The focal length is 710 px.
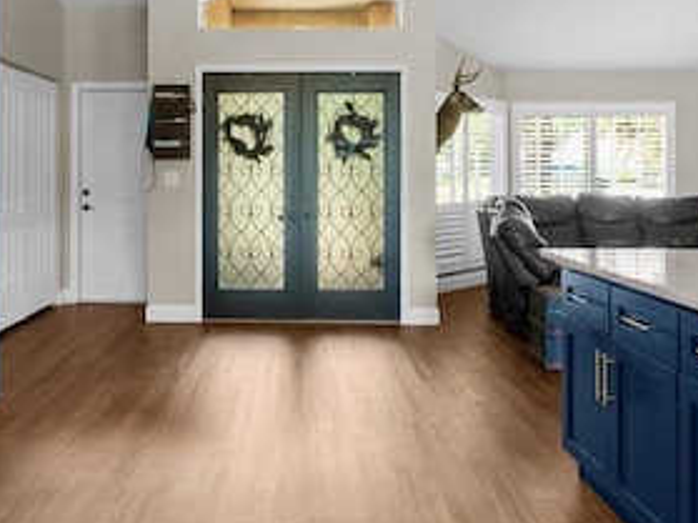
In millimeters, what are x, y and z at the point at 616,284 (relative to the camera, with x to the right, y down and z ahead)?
(906, 64, 2575)

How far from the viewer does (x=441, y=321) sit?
6083mm

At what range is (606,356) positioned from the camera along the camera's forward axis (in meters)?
2.69

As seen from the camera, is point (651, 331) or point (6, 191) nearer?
point (651, 331)

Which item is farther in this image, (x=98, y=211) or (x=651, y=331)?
(x=98, y=211)

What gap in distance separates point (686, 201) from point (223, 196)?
14.2 ft

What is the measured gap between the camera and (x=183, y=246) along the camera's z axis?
5780mm

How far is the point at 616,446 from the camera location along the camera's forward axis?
2.64m

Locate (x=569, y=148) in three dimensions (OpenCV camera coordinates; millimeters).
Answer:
(2491, -1327, 8368)

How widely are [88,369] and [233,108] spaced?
2.43 meters

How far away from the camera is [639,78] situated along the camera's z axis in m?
8.38

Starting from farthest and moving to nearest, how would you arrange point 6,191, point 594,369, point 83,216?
point 83,216
point 6,191
point 594,369

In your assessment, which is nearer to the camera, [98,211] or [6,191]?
[6,191]

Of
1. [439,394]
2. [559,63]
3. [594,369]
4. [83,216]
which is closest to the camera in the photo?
[594,369]

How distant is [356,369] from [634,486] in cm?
227

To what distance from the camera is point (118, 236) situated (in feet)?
21.3

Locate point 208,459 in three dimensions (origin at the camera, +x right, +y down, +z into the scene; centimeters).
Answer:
(-62, 85, 314)

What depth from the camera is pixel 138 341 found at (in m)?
5.15

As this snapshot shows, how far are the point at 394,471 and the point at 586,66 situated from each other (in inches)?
254

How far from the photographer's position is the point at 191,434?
3419 mm

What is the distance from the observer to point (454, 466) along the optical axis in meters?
3.18

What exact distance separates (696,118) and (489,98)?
7.92 ft

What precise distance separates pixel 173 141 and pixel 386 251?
1950 mm
